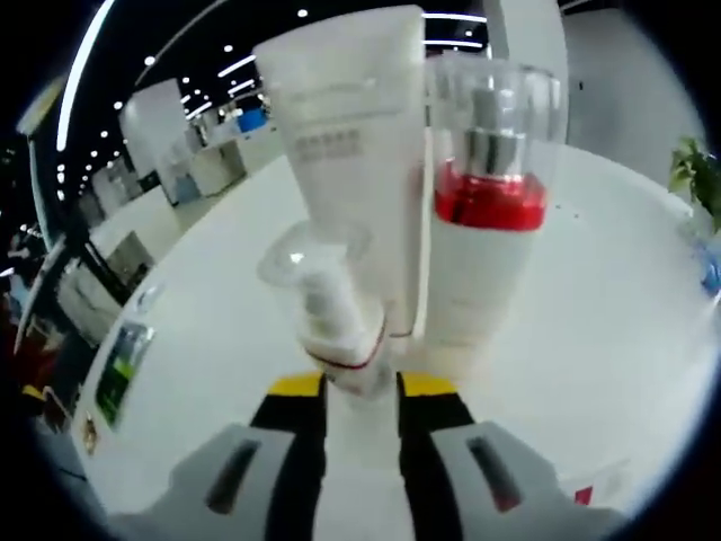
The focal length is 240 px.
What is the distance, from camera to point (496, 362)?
145mm

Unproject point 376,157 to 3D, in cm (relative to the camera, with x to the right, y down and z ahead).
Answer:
(0.5, -3.6, 7.1)

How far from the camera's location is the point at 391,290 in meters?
0.107

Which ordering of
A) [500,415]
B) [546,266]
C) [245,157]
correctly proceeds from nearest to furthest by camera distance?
1. [500,415]
2. [546,266]
3. [245,157]

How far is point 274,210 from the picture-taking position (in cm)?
38.6

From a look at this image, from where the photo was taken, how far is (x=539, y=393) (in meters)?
0.117

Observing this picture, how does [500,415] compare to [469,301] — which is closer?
[469,301]

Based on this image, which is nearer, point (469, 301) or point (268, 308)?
point (469, 301)

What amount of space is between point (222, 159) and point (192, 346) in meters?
3.679

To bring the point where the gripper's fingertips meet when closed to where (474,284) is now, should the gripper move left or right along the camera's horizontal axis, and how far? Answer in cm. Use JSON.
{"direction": "right", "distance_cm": 2.8}

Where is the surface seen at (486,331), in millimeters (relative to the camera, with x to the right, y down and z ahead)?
(56, 29, 94)

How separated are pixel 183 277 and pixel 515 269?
393 mm

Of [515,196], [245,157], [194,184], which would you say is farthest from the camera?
[194,184]

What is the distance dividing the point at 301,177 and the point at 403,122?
4.3cm

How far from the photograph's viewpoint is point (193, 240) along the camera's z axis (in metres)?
0.371

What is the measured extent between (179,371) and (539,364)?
0.327 m

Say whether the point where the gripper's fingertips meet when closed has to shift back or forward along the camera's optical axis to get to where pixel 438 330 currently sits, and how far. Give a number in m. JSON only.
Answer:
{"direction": "back", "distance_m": 0.024}

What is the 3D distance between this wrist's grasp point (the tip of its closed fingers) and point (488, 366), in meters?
0.084

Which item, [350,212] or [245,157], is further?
[245,157]

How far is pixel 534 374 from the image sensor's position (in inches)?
5.05

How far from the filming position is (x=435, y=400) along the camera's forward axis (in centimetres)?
8.1

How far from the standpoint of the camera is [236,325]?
20.9cm

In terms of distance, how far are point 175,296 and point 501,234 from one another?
36.6cm

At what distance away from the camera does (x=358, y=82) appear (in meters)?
0.056

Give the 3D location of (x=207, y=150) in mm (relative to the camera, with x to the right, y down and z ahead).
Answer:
(-2231, -1708, 2569)

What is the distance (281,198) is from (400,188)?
0.395 meters

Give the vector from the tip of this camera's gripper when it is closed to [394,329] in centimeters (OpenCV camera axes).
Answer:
(0.7, -2.1, 0.1)
